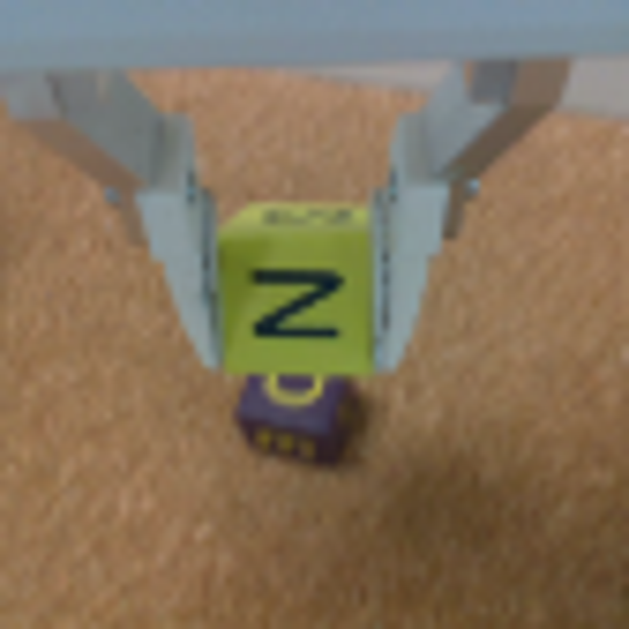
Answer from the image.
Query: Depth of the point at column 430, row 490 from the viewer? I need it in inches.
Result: ~11.3 in
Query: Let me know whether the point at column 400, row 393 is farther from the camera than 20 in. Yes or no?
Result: no
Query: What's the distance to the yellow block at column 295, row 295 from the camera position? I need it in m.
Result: ~0.196 m
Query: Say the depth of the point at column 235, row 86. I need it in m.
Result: ~0.426 m
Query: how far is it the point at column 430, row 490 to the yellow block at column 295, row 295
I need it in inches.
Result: ~4.9 in
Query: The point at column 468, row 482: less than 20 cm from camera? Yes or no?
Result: no
